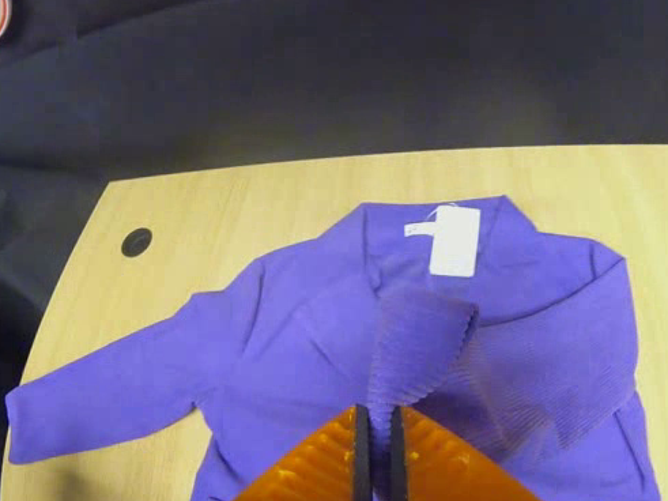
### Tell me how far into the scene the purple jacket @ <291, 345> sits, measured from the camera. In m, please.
0.407

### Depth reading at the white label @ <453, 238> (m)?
0.445

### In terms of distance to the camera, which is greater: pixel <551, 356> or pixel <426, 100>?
pixel <426, 100>

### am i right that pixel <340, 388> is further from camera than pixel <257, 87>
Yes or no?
No.

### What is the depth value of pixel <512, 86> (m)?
0.393

